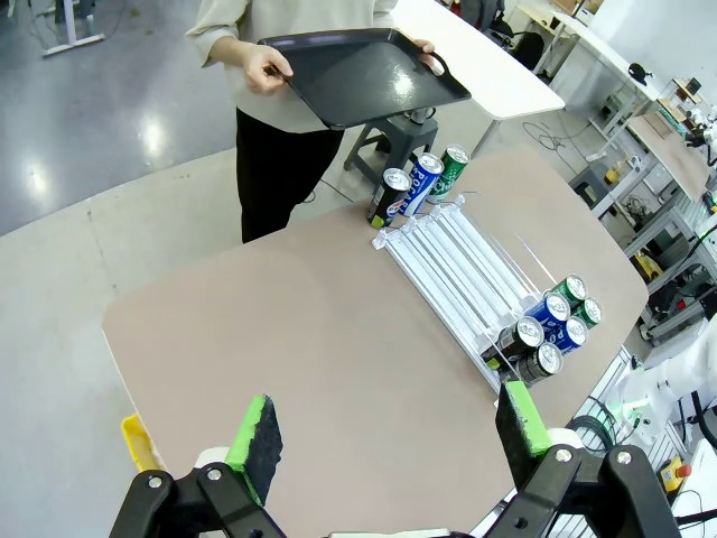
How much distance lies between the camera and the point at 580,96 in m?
3.37

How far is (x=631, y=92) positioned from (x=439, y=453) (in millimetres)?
4513

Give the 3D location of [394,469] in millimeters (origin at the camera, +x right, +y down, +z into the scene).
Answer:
(55, 287, 551)

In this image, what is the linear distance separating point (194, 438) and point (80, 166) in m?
1.77

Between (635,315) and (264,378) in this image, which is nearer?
(264,378)

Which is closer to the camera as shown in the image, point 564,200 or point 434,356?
point 434,356

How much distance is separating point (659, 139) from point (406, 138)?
1.50 metres

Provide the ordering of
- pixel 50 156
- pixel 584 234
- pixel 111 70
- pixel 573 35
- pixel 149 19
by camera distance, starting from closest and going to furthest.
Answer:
pixel 584 234 < pixel 50 156 < pixel 111 70 < pixel 149 19 < pixel 573 35

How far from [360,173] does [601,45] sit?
2.50 m

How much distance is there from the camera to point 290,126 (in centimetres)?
87.8

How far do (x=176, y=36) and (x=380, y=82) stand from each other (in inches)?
99.13

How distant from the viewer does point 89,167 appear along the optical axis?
5.366 feet

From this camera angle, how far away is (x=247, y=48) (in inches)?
24.87

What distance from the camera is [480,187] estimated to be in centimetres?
92.1

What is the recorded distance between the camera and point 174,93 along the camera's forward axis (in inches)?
81.23

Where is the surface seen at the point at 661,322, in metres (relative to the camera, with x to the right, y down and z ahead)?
(1.928, 0.306, 2.054)

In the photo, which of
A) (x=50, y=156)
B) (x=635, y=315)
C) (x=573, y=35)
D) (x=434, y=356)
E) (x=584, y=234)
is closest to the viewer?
(x=434, y=356)

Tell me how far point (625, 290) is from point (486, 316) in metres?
0.51

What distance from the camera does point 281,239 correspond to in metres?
0.69

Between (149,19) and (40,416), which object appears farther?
(149,19)

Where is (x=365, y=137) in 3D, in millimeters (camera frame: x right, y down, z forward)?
(42, -686, 1965)

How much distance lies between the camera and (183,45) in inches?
92.06

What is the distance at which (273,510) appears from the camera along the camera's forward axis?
47.6cm
